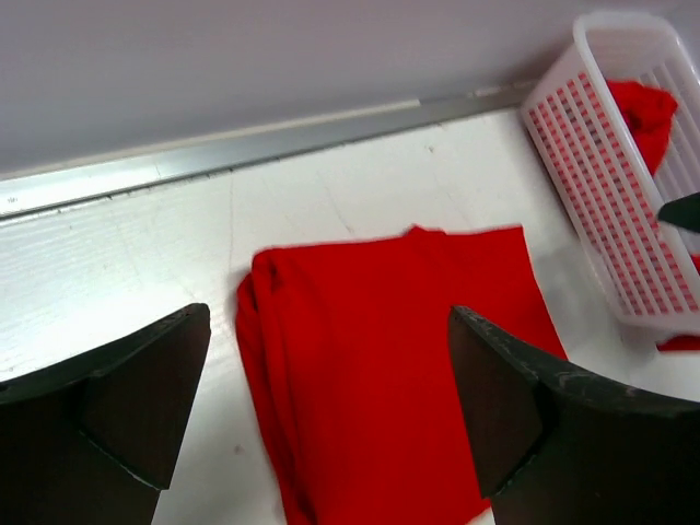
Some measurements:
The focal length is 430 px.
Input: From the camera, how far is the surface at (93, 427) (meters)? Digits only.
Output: 0.083
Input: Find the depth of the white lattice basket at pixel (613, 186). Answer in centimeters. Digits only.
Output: 41.4
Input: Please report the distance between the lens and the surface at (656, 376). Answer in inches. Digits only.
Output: 19.4
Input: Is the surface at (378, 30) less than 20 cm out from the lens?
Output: No
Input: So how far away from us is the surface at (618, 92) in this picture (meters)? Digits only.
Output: 0.511
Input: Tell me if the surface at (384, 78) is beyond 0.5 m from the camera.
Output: No
